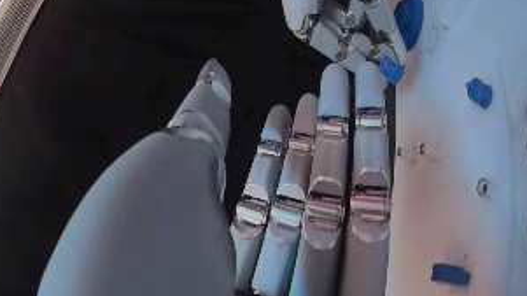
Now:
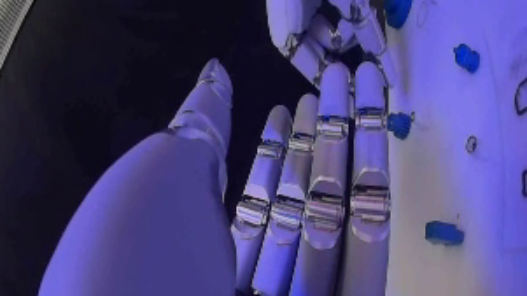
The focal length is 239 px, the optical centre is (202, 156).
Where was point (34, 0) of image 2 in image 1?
[39, 9]
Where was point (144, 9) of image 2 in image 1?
[149, 21]
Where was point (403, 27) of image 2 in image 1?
[413, 49]
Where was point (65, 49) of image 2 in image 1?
[70, 60]
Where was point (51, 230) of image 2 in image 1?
[53, 241]
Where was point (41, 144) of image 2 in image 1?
[44, 154]
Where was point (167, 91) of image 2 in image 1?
[171, 106]
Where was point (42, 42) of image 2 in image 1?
[47, 52]
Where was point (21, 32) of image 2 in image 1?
[27, 40]
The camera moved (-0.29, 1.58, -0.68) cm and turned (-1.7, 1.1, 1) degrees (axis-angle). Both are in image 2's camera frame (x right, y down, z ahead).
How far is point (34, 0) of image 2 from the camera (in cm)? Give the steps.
In image 1: (39, 9)
Lens distortion: too large to triangulate
Depth by eye ≈ 85.4 cm
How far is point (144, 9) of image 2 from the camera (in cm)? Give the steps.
In image 1: (149, 21)
Lens distortion: too large to triangulate
Depth by eye ≈ 73.0 cm
